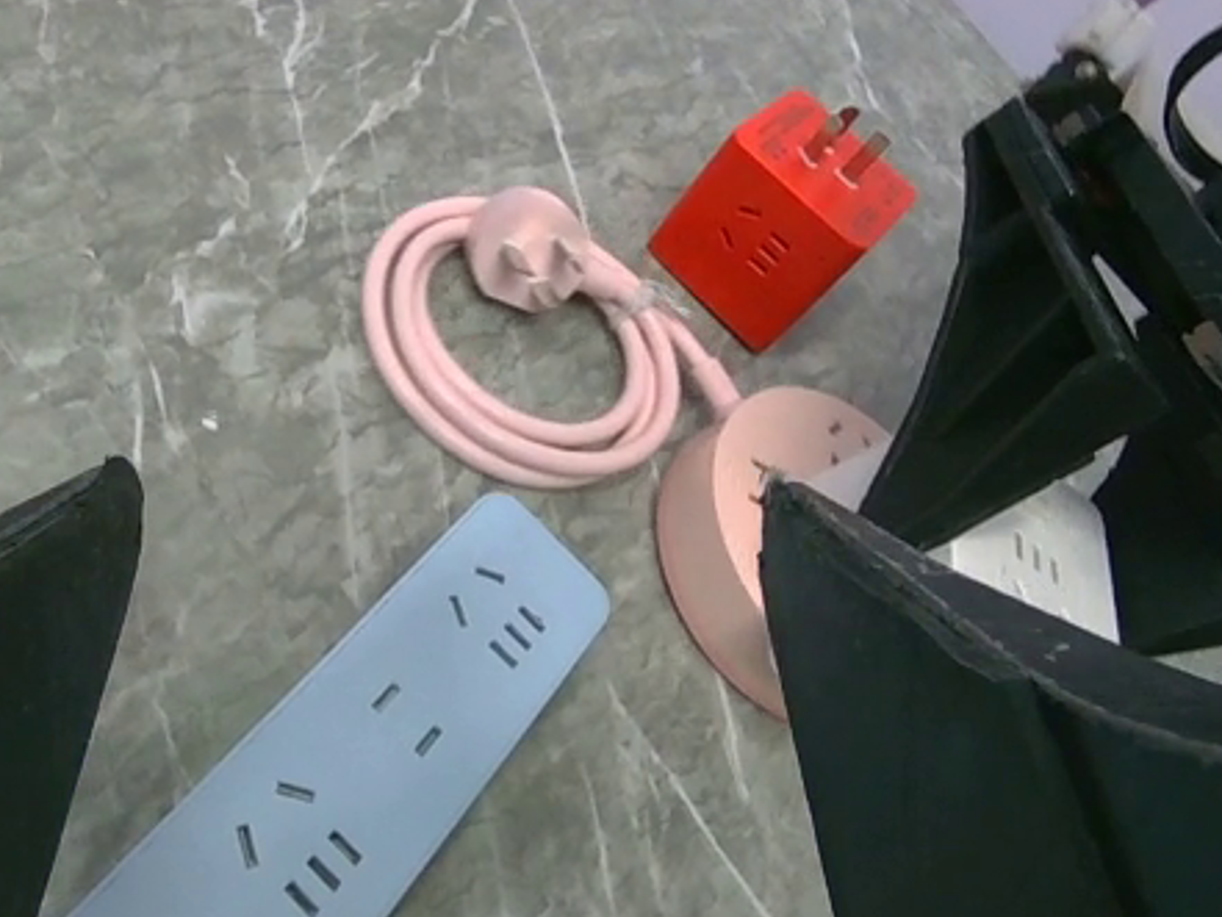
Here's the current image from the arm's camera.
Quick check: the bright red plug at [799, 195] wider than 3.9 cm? Yes.
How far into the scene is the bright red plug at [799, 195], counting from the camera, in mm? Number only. 353
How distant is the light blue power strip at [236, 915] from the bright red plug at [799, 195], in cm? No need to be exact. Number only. 27
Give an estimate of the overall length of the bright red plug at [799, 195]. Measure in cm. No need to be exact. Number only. 8
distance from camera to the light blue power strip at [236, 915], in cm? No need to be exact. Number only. 19
